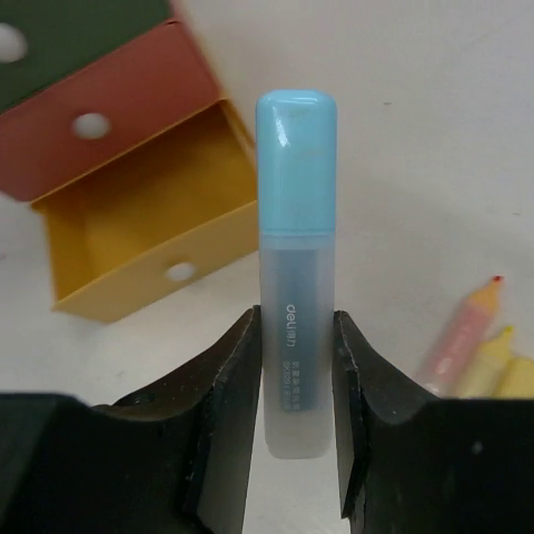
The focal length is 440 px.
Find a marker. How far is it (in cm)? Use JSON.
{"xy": [296, 121], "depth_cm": 12.0}
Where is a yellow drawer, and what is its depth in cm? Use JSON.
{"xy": [169, 205], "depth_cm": 40.9}
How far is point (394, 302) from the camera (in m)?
0.329
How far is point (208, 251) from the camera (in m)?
0.340
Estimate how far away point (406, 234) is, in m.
0.345
